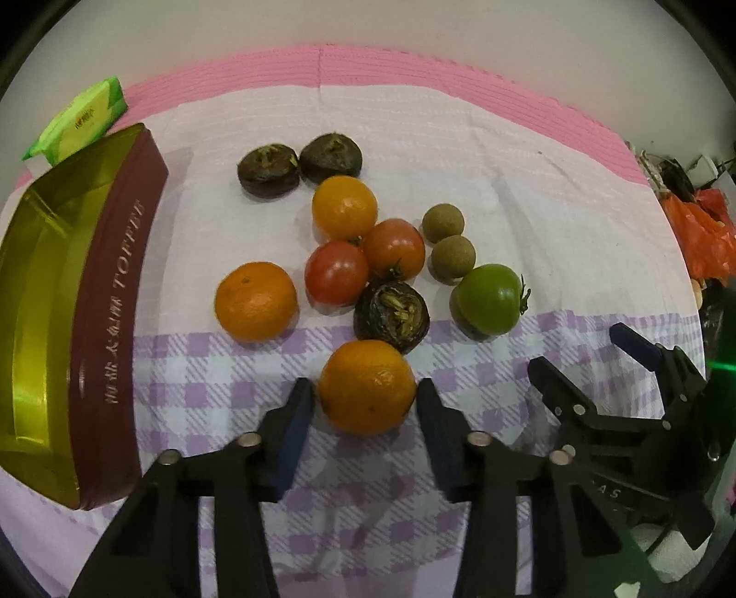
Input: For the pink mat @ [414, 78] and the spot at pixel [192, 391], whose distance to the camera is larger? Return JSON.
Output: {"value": "pink mat @ [414, 78]"}
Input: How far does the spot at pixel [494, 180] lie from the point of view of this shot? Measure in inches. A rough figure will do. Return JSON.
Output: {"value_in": 7}
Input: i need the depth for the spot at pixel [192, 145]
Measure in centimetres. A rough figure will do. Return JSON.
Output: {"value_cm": 17}
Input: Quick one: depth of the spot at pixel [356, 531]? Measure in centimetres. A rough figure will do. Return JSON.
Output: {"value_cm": 11}
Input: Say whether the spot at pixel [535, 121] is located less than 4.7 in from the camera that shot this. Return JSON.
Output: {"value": false}
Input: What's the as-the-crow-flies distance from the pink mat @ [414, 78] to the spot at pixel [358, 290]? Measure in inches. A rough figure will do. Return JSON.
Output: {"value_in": 11}
